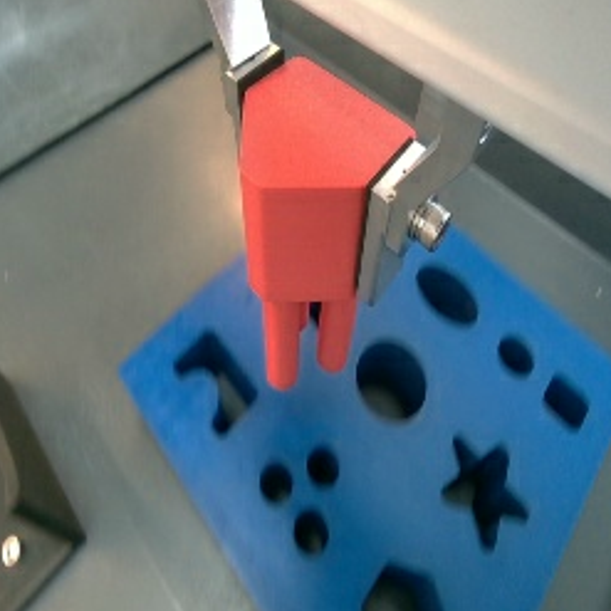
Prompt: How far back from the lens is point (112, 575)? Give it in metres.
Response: 0.231 m

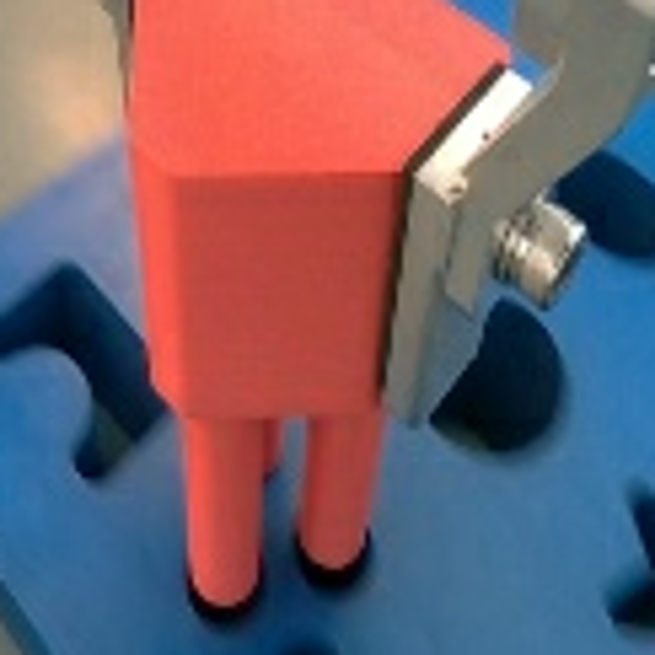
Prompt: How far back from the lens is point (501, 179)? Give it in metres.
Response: 0.109 m

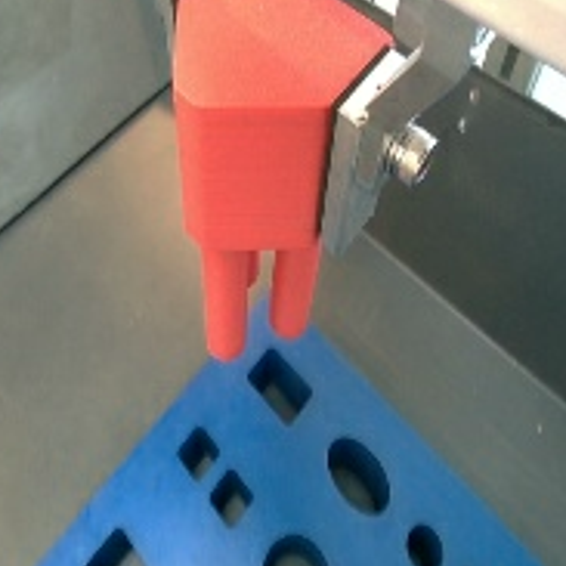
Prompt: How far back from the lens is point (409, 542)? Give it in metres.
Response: 0.342 m

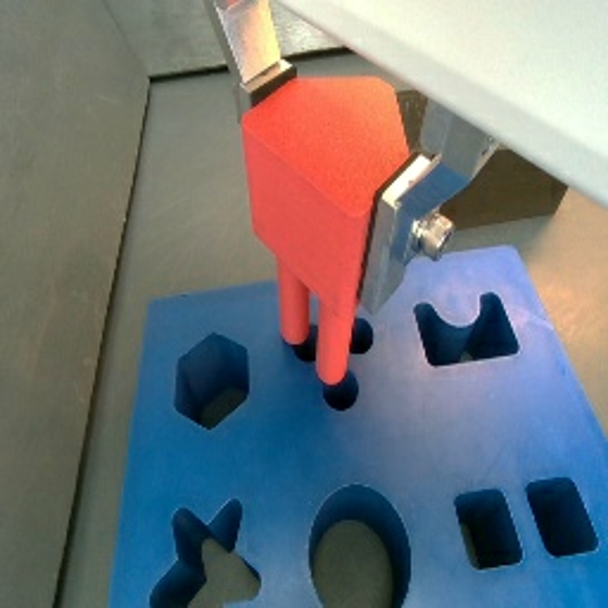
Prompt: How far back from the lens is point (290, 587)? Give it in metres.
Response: 0.153 m

